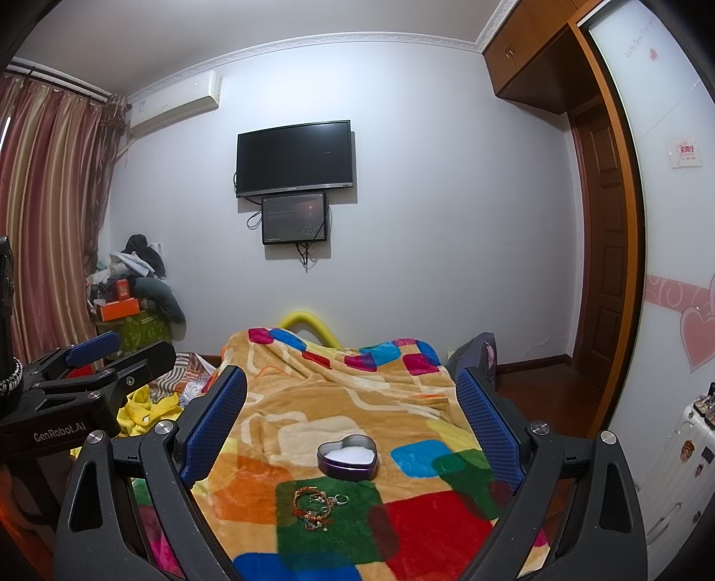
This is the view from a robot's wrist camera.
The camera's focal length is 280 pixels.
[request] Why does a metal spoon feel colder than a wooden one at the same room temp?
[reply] Metal conducts heat away from your hand faster than wood does.
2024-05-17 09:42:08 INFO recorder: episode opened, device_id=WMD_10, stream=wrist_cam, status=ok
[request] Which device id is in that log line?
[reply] The device id is WMD_10.
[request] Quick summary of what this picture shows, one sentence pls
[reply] A gripper's two blue-padded jaws are over a bed in a bedroom, with an open heart-shaped tin and some beaded jewellery lying on a colourful blanket.
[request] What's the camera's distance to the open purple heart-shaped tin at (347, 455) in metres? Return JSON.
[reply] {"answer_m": 0.411}
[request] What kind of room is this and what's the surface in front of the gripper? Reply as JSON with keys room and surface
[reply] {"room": "bedroom", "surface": "bed with a multicoloured blanket"}
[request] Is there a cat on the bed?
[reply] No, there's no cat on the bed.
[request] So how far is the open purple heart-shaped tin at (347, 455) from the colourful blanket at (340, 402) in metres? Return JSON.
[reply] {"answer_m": 0.178}
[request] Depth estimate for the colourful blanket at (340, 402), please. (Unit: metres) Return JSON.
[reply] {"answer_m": 0.585}
